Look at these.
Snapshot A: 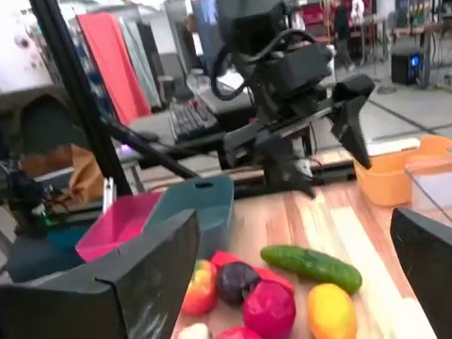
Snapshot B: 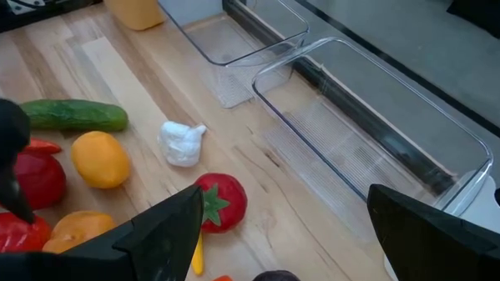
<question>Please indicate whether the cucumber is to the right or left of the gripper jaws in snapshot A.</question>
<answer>right</answer>
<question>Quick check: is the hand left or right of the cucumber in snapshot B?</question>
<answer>right</answer>
